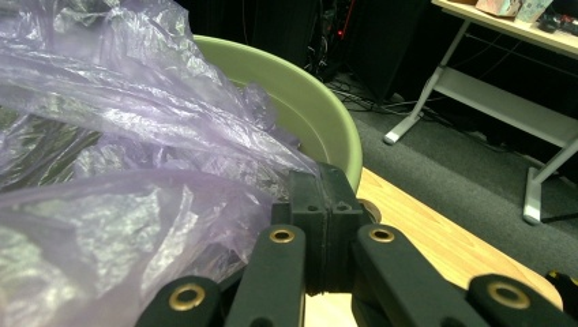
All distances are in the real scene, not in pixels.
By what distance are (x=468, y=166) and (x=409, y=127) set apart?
1.279 feet

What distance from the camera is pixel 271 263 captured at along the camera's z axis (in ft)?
0.198

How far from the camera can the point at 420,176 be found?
59.82 inches

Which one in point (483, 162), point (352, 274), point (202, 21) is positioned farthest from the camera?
point (483, 162)

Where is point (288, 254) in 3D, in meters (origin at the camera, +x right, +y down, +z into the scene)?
(0.000, 0.019, 0.063)

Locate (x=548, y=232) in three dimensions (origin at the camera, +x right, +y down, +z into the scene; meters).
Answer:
(1.233, 0.326, 1.394)

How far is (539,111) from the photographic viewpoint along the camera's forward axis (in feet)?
5.093

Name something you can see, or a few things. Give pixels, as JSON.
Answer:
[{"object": "film", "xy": [135, 184]}]

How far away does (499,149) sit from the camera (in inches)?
72.81

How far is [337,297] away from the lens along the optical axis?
31.0cm

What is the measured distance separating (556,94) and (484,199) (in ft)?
2.347

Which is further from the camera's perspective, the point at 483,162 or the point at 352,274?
the point at 483,162

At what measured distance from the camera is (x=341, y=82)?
207.1 cm

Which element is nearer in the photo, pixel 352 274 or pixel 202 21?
pixel 352 274

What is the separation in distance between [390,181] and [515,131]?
3.203 feet

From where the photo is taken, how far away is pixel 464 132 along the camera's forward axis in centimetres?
190.7

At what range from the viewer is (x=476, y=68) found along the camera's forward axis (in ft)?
5.561

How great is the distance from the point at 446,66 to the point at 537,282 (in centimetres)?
153.6
